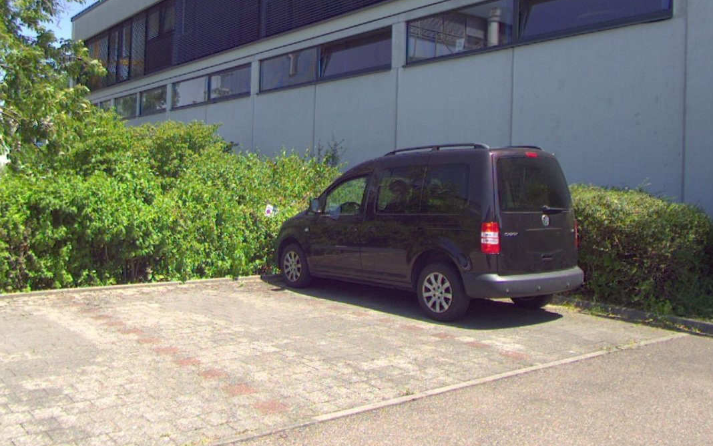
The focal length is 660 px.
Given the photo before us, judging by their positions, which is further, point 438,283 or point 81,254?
point 81,254

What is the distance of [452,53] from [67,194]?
8236 mm

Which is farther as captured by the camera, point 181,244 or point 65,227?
point 181,244

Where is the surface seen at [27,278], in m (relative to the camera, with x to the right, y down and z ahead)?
(-4.37, 0.73, 8.25)

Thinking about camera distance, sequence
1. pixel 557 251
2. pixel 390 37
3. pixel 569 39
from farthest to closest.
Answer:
pixel 390 37, pixel 569 39, pixel 557 251

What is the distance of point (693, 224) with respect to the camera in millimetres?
8485

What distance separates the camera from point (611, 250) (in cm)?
836

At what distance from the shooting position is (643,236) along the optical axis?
8218 millimetres

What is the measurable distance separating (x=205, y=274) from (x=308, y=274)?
5.26 ft

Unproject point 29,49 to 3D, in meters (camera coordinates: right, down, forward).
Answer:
(-5.43, -2.76, 10.09)

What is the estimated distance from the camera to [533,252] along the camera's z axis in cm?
734

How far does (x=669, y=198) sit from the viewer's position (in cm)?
887

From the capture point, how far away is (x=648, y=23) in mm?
10558

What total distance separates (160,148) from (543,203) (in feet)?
37.2

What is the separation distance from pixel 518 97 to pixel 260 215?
5.15 m

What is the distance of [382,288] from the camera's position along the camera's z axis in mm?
9001

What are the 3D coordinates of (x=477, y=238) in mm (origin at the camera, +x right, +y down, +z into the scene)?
(1195, 139, 7010)

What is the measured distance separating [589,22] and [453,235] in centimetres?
593

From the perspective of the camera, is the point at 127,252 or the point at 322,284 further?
the point at 322,284

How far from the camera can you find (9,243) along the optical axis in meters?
8.18

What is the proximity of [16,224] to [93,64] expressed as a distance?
183 inches

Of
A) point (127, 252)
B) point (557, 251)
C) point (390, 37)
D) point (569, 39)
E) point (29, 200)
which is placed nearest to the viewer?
point (557, 251)

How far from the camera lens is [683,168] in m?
10.3
